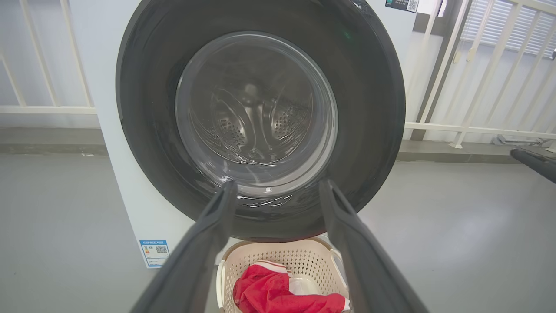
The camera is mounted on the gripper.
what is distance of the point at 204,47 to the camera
Looks like 344 mm.

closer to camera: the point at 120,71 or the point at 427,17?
Should be the point at 120,71.

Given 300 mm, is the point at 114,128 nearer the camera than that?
Nope.

